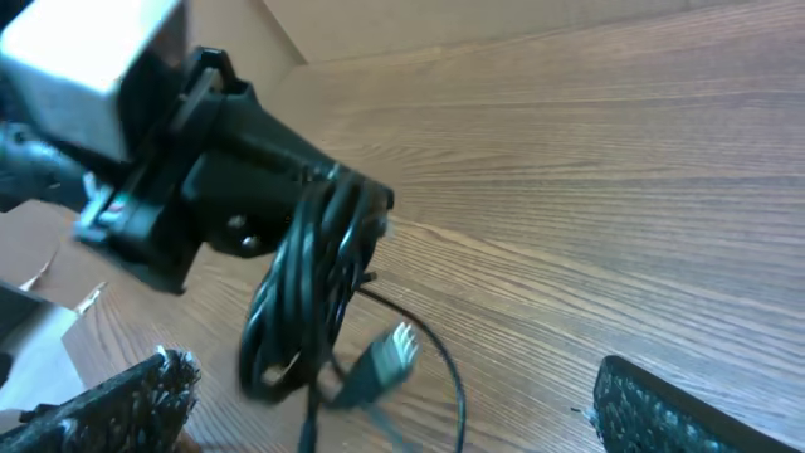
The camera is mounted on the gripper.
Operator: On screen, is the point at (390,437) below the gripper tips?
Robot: Yes.
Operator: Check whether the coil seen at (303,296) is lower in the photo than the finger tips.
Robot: No.
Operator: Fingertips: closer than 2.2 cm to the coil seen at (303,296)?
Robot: No.
